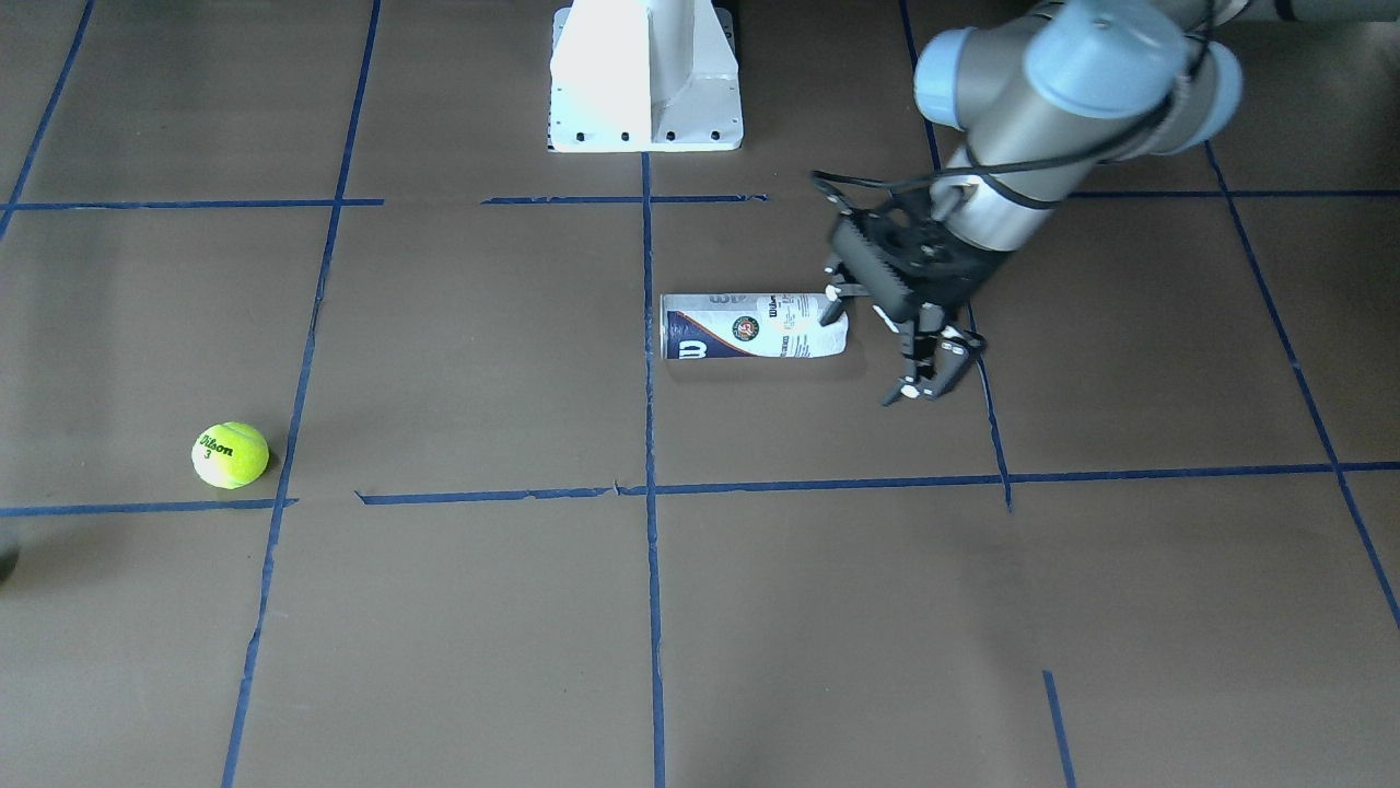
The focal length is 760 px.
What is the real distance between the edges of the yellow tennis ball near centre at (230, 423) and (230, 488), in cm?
6.9
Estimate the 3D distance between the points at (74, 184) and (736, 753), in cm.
106.1
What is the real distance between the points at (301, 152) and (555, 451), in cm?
55.7
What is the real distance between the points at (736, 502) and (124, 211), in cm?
85.0
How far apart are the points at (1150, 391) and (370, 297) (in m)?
0.955
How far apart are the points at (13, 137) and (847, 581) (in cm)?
119.3
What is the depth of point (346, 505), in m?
0.811
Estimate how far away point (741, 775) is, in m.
0.723
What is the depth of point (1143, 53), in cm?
40.3
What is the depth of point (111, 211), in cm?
94.8
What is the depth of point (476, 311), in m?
0.916
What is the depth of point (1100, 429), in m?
0.886
